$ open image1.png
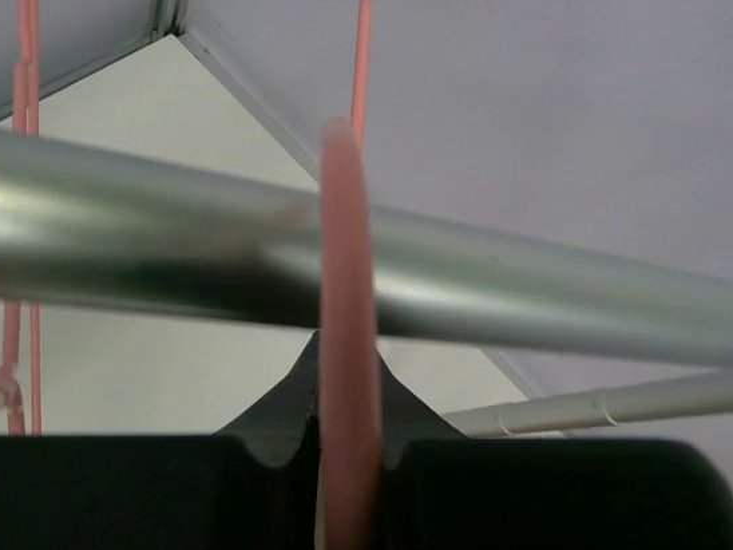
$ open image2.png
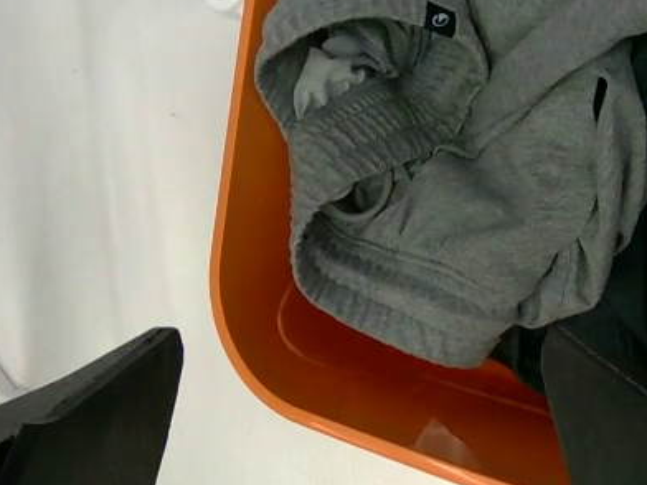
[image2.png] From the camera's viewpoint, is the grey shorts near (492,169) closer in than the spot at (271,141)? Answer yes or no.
Yes.

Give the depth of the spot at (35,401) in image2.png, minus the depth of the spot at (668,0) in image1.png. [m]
-0.272 metres.

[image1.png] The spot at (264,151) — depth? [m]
0.659 metres.

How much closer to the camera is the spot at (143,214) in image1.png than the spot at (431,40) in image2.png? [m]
0.274 metres.

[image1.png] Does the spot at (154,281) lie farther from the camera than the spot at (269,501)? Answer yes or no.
Yes.

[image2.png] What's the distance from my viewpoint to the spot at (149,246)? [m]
0.637 metres.

